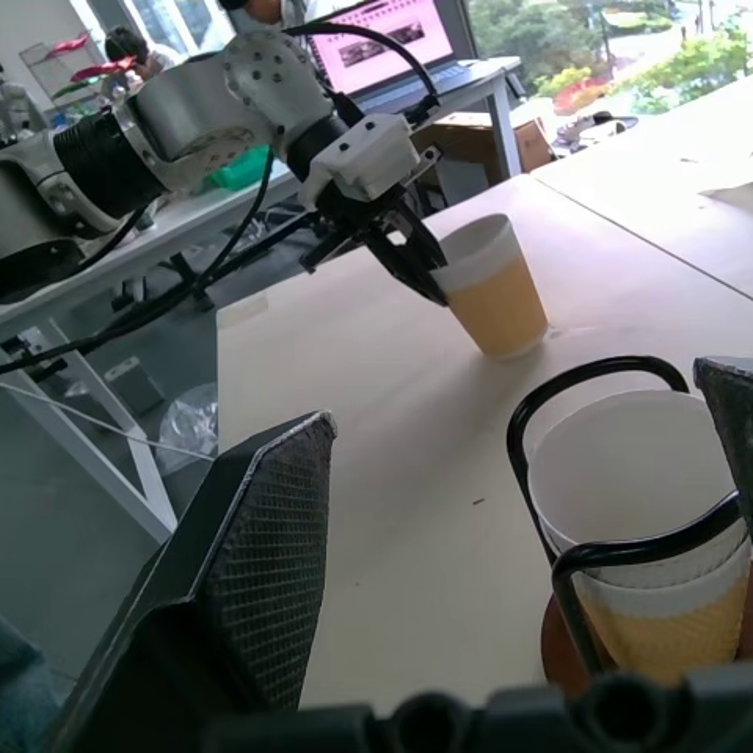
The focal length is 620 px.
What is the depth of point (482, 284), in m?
0.412
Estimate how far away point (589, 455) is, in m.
0.205
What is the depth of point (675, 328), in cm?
41.5
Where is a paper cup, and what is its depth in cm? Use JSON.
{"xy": [488, 286], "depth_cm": 41.4}
